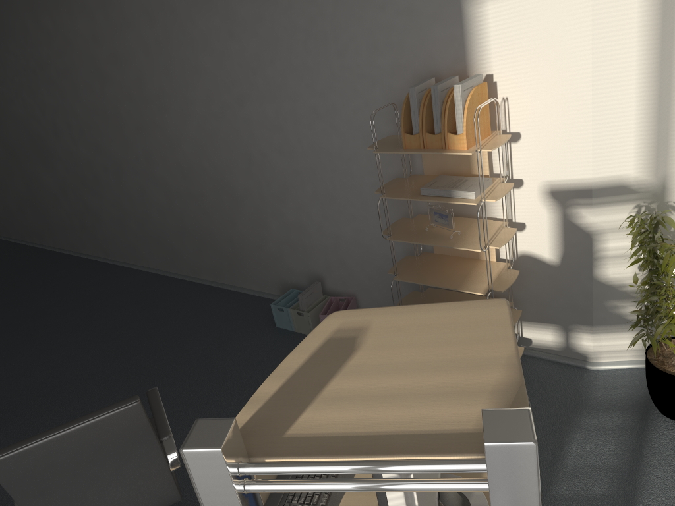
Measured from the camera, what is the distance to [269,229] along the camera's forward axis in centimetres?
442

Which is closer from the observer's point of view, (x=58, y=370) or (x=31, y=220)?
(x=58, y=370)

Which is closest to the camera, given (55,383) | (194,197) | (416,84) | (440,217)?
(416,84)

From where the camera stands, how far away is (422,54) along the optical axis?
3.06m

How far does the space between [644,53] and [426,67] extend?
3.36ft

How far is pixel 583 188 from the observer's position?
9.41 ft

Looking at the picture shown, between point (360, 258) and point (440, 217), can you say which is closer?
point (440, 217)

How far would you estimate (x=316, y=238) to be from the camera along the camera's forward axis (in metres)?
4.15

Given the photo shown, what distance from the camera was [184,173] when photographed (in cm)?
474

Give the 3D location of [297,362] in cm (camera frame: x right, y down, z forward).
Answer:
(-8, 23, 124)

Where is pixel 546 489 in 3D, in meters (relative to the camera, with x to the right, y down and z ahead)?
(0.93, 1.05, 2.60)

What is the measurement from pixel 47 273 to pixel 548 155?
17.5 ft

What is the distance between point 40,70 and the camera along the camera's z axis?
17.5 feet

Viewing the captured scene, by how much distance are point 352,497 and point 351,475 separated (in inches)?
10.2

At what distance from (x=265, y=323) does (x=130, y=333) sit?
114 cm

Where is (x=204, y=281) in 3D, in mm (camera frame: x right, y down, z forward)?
(-1187, 256, 5224)

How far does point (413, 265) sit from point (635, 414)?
137 centimetres

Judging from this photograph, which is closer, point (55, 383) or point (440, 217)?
point (440, 217)

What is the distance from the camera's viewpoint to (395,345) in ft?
4.03

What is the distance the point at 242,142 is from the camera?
417 cm

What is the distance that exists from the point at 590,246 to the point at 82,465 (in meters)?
2.50

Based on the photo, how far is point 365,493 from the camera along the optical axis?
1.64 m

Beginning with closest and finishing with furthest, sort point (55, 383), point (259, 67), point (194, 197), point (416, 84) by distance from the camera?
1. point (416, 84)
2. point (259, 67)
3. point (55, 383)
4. point (194, 197)
